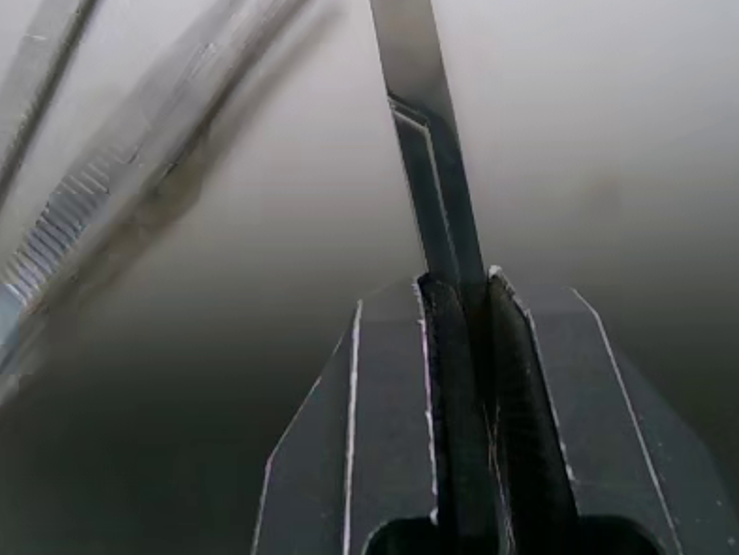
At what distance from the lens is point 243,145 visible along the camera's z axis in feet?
0.450

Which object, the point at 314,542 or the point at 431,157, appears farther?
the point at 431,157

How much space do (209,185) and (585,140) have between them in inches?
2.64

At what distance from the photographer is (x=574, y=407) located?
0.066 m

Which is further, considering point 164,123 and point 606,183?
point 164,123

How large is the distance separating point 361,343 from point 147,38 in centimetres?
10.5

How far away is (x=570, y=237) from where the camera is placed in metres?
0.116

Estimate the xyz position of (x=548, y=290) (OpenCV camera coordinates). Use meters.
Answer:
(0.020, 0.001, 0.083)

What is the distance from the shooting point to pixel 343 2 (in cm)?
14.4

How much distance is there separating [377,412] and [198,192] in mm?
81

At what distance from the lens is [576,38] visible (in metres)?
0.129

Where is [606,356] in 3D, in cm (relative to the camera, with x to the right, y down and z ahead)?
(2.3, 0.8, 7.2)

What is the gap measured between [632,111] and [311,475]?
8.9 centimetres

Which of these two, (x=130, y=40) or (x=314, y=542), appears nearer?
(x=314, y=542)

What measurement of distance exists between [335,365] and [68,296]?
7.7cm

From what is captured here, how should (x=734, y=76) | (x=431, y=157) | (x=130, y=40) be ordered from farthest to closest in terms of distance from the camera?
(x=130, y=40)
(x=734, y=76)
(x=431, y=157)

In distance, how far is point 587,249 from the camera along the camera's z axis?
11.4 cm

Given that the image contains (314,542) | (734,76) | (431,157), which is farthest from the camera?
(734,76)

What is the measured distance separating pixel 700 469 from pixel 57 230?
118mm

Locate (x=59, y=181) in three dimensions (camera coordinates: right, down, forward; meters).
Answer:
(-0.060, -0.019, 0.143)

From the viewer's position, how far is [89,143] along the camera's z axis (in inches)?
5.69

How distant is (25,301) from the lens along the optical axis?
13.4 cm

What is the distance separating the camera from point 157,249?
0.132 meters
